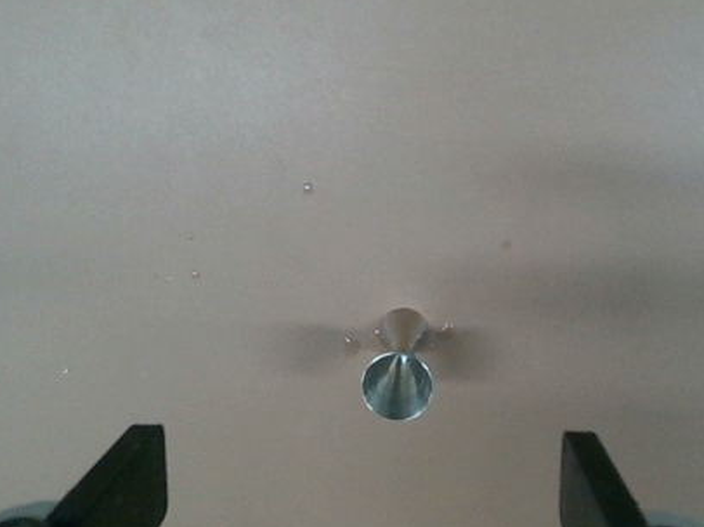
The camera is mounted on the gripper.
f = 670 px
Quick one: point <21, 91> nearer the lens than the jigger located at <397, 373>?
no
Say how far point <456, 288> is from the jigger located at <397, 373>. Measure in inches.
4.6 inches
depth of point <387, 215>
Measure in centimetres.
54.6 centimetres
